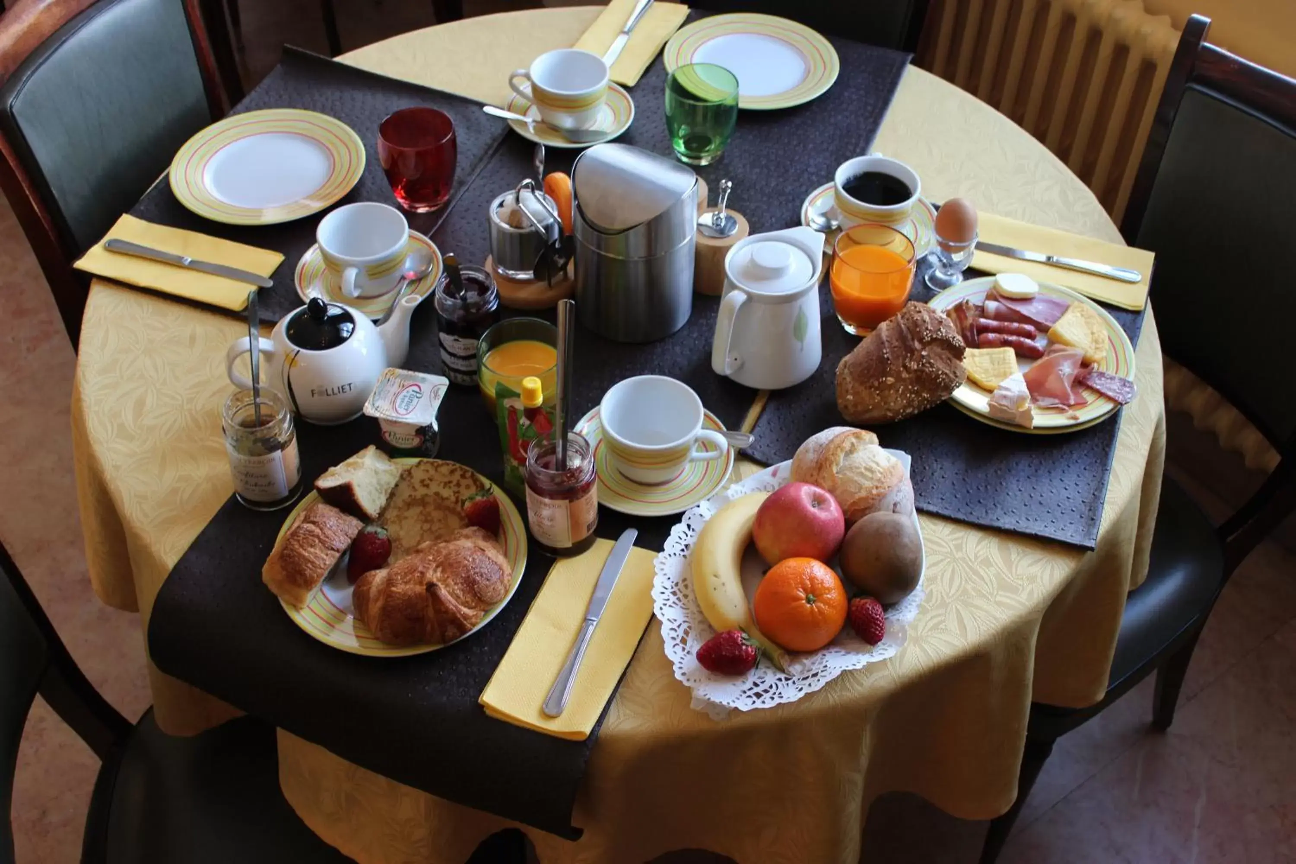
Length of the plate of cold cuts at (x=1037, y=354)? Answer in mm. A ruler laid along the plate of cold cuts at (x=1037, y=354) would read about 206 millimeters.
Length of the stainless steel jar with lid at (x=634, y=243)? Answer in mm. A ruler laid along the stainless steel jar with lid at (x=634, y=243) would read about 179 millimeters.
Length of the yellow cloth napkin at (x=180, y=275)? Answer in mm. A ruler laid along the yellow cloth napkin at (x=180, y=275) would read about 179 millimeters.
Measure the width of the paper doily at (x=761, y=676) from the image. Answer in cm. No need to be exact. The paper doily at (x=761, y=676) is roughly 19 centimeters across.
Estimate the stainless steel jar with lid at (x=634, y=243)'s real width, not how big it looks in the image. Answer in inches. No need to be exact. The true width of the stainless steel jar with lid at (x=634, y=243) is 4 inches.
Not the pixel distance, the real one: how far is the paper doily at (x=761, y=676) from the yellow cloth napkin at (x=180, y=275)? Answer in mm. The straight-line distance between the paper doily at (x=761, y=676) and the yellow cloth napkin at (x=180, y=275) is 724 millimeters.
